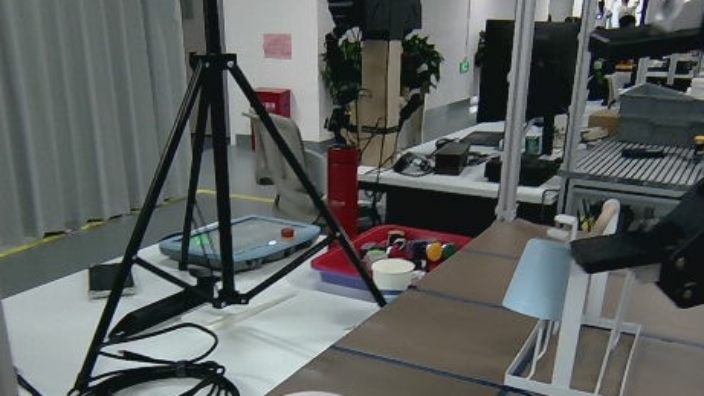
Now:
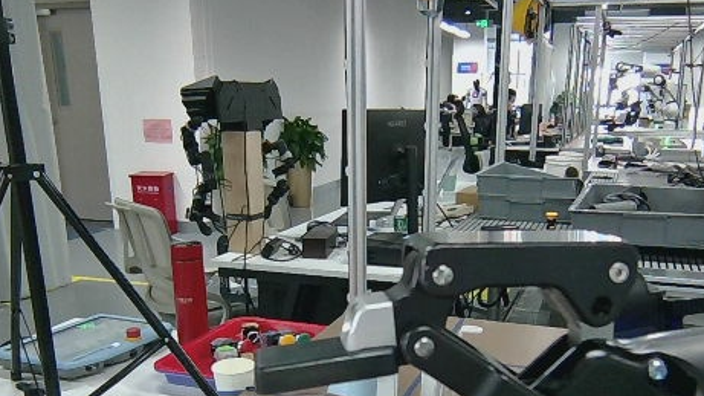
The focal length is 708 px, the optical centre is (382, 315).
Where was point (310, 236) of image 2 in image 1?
[444, 152]
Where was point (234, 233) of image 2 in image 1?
[367, 146]
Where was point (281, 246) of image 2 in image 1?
[412, 162]
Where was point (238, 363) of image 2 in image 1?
[396, 264]
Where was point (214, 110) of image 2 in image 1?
[361, 17]
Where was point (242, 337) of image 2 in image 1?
[388, 243]
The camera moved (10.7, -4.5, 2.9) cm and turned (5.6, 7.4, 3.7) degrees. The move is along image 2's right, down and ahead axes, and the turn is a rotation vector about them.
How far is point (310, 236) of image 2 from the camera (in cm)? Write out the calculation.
Match in image 1: (444, 152)
Lens distortion: small
Corrected for the turn = (444, 152) rotated by (-5.6, -7.4, -3.7) degrees = (344, 223)
Disparity in x = 344 - 310 = 34 px
Pixels from centre = 344 - 382 = -38 px
Depth = (focal length · move right - pixels from centre · move ahead) / disparity = (708 · 10.7 - (-38) · 2.9) / 34 = (7575.6 - (-110.2)) / 34 = 7685.8 / 34 = 226.1 cm
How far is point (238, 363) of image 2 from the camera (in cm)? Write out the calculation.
Match in image 1: (396, 264)
Lens distortion: small
Corrected for the turn = (396, 264) rotated by (-5.6, -7.4, -3.7) degrees = (303, 335)
Disparity in x = 303 - 238 = 65 px
Pixels from centre = 303 - 382 = -79 px
Depth = (focal length · move right - pixels from centre · move ahead) / disparity = (708 · 10.7 - (-79) · 2.9) / 65 = (7575.6 - (-229.1)) / 65 = 7804.7 / 65 = 120.1 cm
